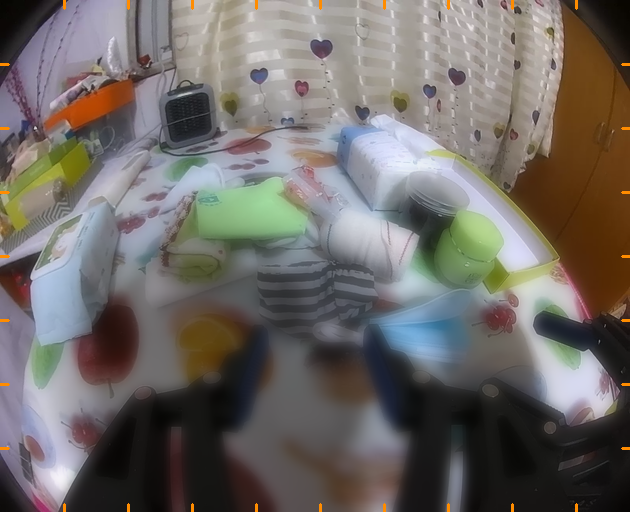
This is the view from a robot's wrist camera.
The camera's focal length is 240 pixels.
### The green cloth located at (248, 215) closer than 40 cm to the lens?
Yes

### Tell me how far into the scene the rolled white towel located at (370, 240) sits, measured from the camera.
About 17.7 cm

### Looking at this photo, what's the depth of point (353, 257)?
About 18.7 cm

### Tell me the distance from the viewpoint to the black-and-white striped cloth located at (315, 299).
About 16.0 cm

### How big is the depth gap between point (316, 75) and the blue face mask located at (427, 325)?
About 36.6 cm

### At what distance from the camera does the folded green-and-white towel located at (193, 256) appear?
About 14.9 cm

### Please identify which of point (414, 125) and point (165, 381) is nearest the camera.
Point (165, 381)

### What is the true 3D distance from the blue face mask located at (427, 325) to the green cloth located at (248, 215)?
About 15.4 cm

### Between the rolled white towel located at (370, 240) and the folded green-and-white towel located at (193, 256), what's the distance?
About 12.7 cm

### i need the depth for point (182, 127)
About 38.3 cm

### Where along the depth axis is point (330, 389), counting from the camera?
About 14.5 cm

